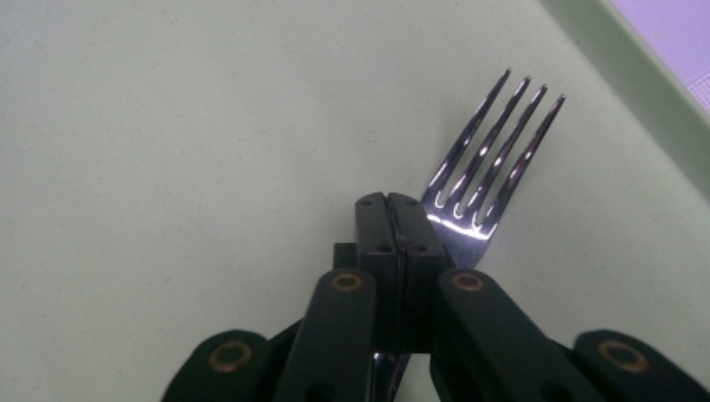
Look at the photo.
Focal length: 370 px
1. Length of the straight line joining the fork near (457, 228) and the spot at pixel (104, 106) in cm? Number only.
12.2
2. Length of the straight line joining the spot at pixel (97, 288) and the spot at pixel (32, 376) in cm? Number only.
2.9
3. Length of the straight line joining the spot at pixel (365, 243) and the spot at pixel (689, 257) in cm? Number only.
11.2
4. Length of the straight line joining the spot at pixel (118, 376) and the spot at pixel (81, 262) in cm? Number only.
3.7
